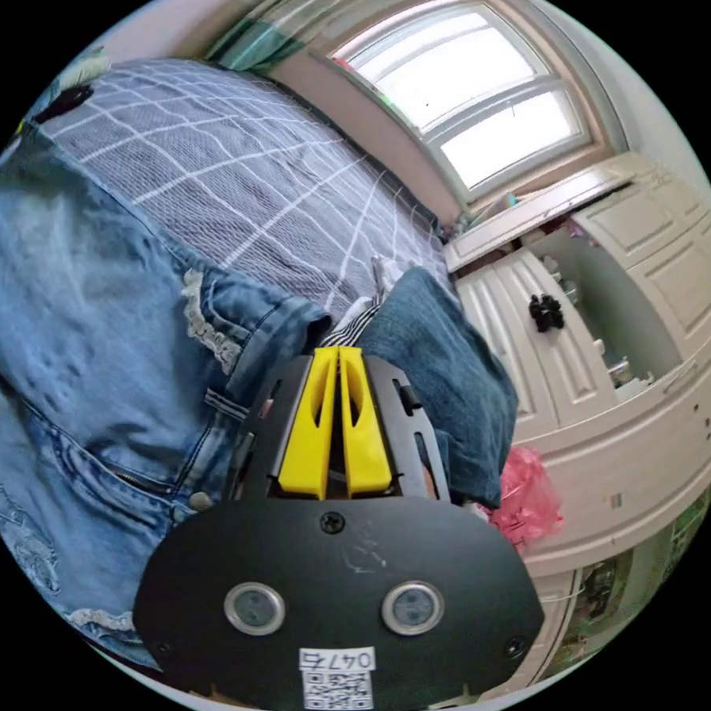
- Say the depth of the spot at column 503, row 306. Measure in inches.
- ~37.9 inches
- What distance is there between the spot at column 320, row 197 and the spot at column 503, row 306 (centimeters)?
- ~96.6 centimeters
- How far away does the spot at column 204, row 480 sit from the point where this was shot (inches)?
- ~6.5 inches
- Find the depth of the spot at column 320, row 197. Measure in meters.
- ~0.566 meters
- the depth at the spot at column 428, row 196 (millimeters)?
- ~1430 millimeters
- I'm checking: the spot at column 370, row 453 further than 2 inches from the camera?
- yep
